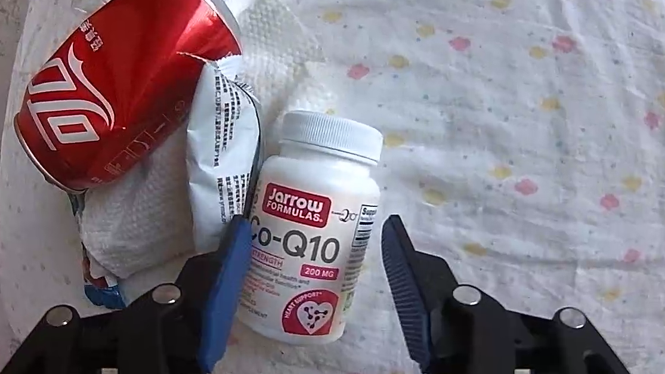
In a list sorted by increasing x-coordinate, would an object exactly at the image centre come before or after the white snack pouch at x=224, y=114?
after
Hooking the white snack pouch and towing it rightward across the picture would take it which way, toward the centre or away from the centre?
toward the centre
